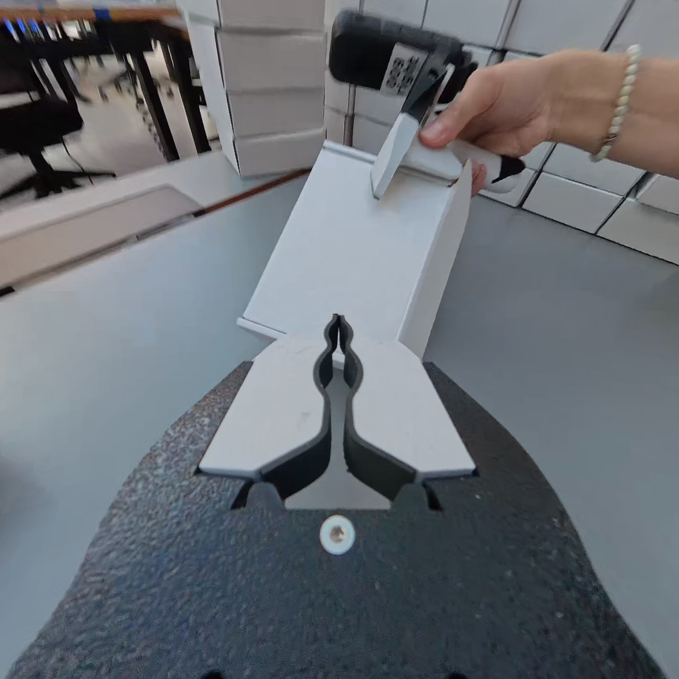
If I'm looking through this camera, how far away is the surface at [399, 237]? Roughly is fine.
0.20 m.
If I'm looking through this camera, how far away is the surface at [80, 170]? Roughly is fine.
1.56 m.
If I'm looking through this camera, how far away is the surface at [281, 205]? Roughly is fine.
0.42 m.
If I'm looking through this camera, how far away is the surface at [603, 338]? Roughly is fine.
0.29 m.
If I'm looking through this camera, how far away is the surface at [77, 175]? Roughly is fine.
1.55 m.
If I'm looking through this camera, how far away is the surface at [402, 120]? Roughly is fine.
0.19 m.
